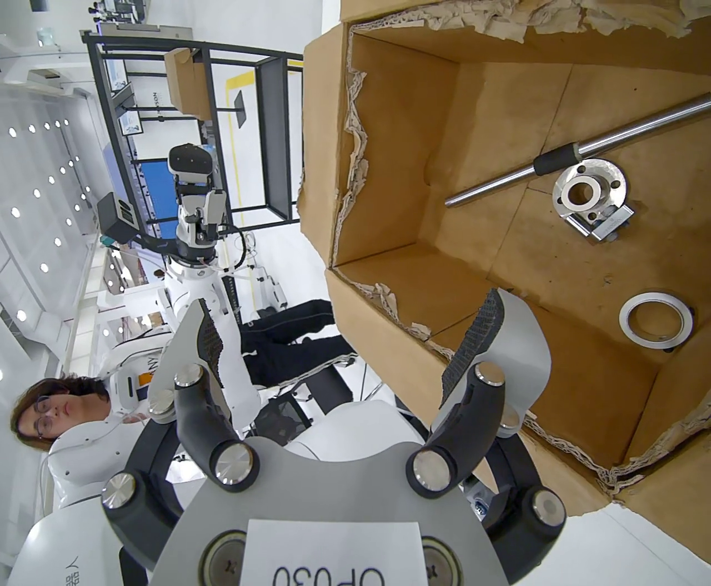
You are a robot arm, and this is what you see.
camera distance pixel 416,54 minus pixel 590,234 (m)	0.034
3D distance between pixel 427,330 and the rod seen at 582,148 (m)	0.208
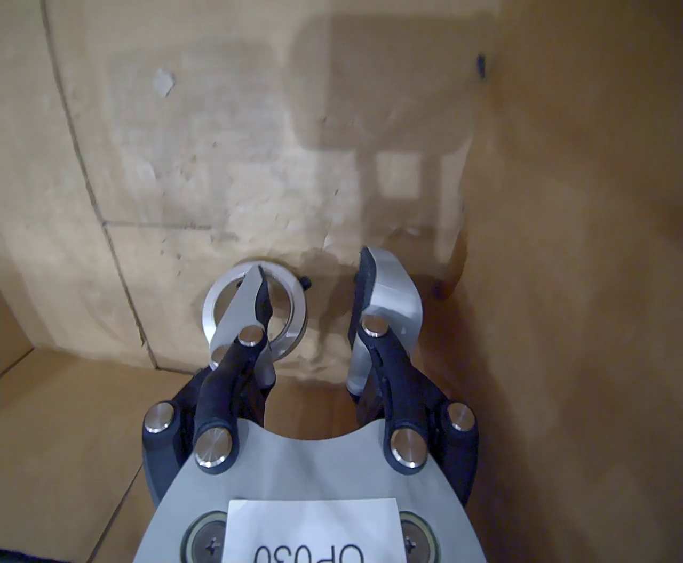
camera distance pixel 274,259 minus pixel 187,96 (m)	0.123
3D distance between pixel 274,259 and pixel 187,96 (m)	0.296
